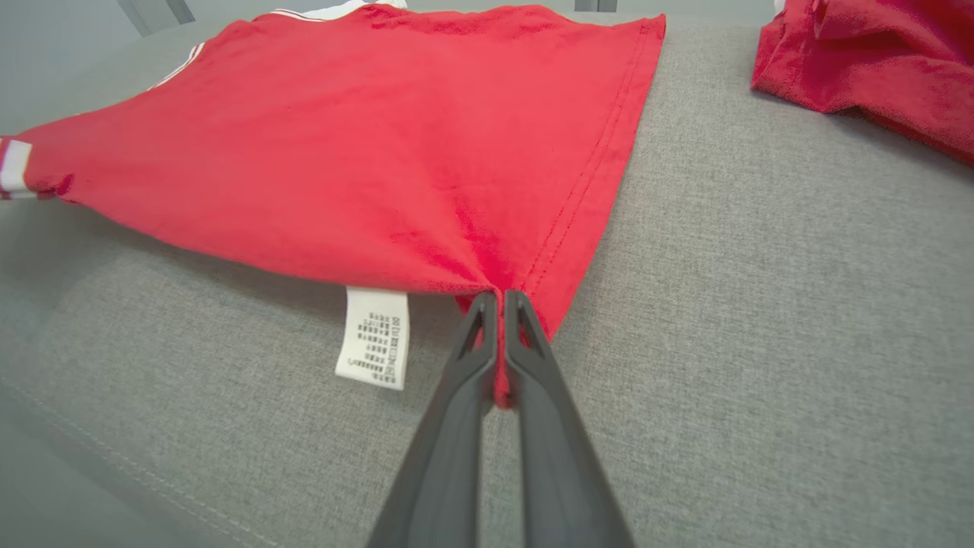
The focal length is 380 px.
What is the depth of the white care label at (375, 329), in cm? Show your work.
Physical size ≈ 3.0 cm
Endpoints: (369, 383), (381, 290)
Size in the image = √((381 - 369)² + (383 - 290)²) = 94 px
Distance = focal length · physical size / size in the image = 380 · 3.0 / 94 = 12.1 cm
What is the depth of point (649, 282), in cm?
15.2
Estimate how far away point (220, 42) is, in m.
0.35
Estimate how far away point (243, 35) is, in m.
0.36
